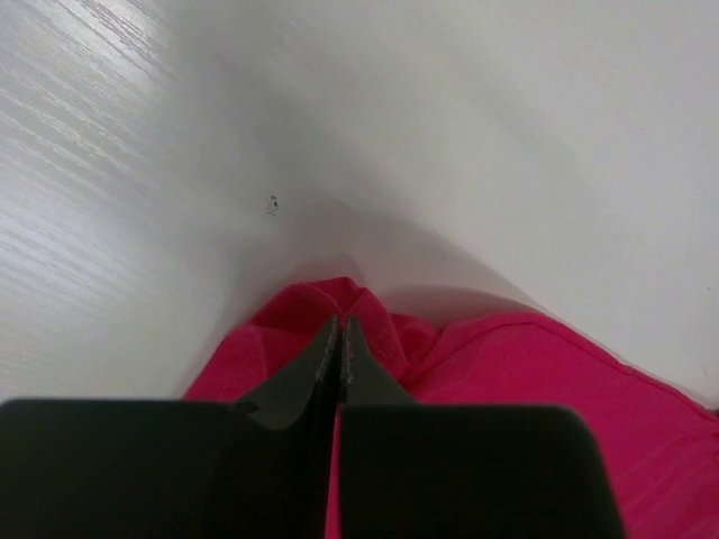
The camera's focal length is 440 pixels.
nearest pick (pixel [205, 371], pixel [610, 266]) ... Pixel [205, 371]
farther object (pixel [697, 173] | pixel [182, 20]) ... Pixel [697, 173]
pixel [516, 186] depth (from camera) ... 19 cm
camera depth of pixel [136, 120] ... 14 cm
sensor-to-pixel [666, 339] distance ... 27 cm
Distance (pixel [666, 339], pixel [697, 173]) ... 11 cm
measured distance pixel [516, 186] to pixel [182, 20] ... 14 cm
true distance pixel [136, 120] to pixel [205, 371] ... 10 cm
